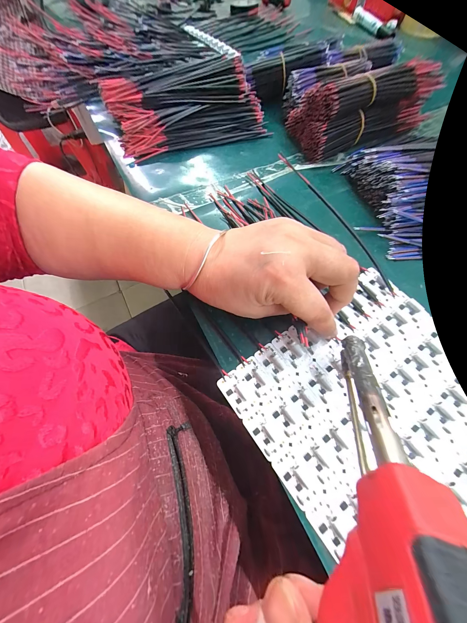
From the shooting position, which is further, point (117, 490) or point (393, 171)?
point (393, 171)

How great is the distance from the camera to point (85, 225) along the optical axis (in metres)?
0.190

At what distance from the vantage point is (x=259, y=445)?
17.1 cm

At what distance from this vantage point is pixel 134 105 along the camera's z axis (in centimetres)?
32.9

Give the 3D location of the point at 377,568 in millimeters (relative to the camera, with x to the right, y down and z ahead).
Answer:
(46, 82, 72)

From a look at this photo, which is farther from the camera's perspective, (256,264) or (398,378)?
(398,378)

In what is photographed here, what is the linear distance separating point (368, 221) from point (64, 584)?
35.8 centimetres

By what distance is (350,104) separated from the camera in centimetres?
28.2

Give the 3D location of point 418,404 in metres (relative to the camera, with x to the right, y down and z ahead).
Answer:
(0.149, 0.075, 0.183)

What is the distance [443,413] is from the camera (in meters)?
0.179

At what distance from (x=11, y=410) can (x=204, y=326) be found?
0.138 metres

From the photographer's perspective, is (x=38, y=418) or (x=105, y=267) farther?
(x=105, y=267)

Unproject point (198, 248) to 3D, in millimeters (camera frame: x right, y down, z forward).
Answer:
(-28, -51, 184)

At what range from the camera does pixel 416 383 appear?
18.9cm

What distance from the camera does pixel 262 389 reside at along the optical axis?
0.188 meters

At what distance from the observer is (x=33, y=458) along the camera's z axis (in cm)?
10.3

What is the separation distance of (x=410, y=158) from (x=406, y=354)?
0.221 metres

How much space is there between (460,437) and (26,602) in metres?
0.264

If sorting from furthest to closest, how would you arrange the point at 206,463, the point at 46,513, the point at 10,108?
1. the point at 10,108
2. the point at 206,463
3. the point at 46,513

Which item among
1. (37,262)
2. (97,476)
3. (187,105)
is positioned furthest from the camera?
(187,105)

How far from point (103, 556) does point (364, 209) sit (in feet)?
1.211

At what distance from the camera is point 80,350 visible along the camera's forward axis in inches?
5.69

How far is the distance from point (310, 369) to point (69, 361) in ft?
0.573
